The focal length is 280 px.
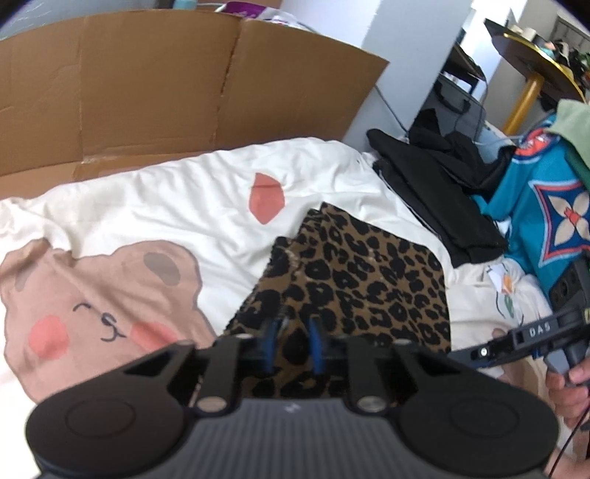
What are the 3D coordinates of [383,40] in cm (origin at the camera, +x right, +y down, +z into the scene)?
(15.7, -37.6, 33.8)

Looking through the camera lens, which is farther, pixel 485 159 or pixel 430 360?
pixel 485 159

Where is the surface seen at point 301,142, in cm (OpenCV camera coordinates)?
(1.2, -16.5, 36.6)

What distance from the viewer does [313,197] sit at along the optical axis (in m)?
0.338

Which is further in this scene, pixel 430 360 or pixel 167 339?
pixel 167 339

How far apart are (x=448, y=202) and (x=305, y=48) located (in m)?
0.345

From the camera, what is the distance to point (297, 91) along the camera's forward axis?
1.140 feet

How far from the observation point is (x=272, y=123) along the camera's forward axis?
0.387 metres

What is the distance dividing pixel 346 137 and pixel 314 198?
22.6cm

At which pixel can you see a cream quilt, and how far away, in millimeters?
[184,192], 273 millimeters

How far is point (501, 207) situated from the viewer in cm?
44.0

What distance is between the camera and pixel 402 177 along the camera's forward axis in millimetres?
416

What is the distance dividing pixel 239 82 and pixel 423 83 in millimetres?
402

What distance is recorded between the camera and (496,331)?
0.933ft

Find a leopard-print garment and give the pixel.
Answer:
(368,279)

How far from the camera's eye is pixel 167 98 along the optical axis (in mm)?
294

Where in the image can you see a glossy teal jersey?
(534, 206)

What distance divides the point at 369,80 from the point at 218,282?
381 millimetres

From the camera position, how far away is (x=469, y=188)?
0.499 metres
